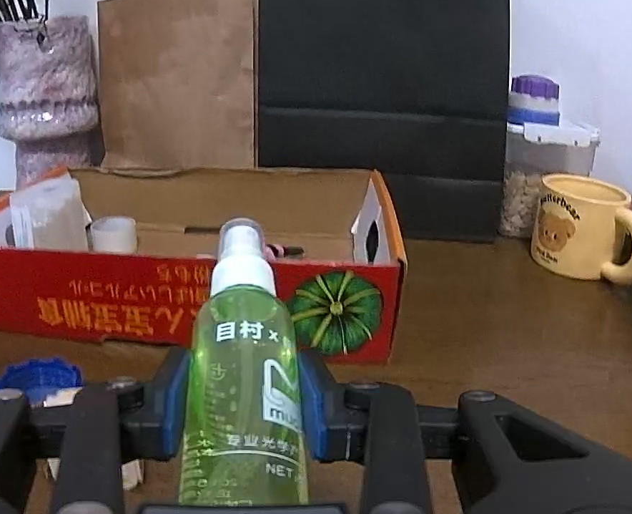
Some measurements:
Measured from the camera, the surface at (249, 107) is 56.7 centimetres away.
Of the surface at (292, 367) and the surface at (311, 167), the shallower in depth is the surface at (292, 367).
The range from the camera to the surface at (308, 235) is 53.7 centimetres.
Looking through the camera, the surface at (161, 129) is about 58.4 centimetres away.
